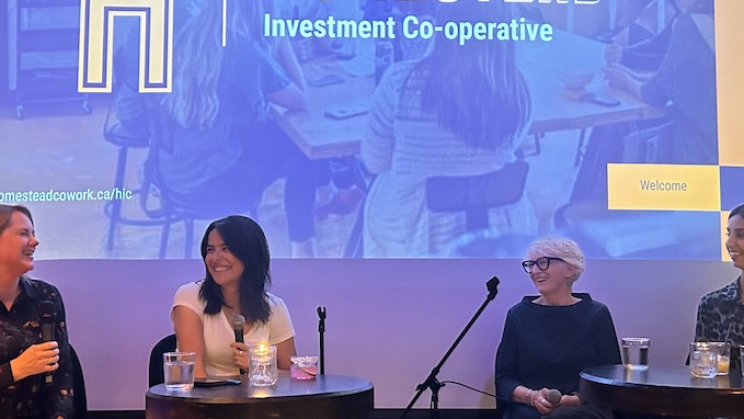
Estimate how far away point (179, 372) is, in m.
2.01
